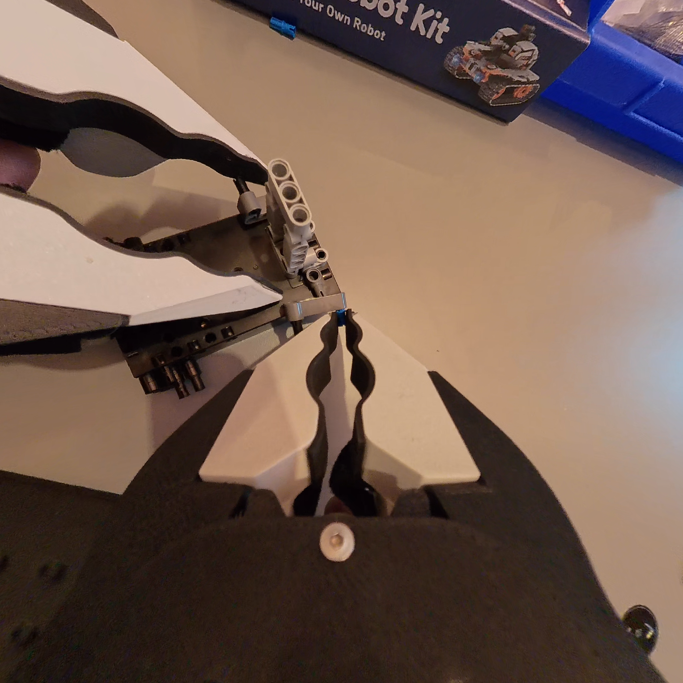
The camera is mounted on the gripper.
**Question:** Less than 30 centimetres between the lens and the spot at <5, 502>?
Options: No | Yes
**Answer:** Yes

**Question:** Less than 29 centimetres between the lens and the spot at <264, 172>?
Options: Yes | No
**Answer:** Yes

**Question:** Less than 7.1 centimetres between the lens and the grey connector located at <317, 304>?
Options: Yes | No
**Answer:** No

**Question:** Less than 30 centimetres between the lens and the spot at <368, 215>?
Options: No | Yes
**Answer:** Yes

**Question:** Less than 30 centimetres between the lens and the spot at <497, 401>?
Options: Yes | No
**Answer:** Yes

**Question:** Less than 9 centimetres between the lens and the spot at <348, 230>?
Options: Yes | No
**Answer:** No

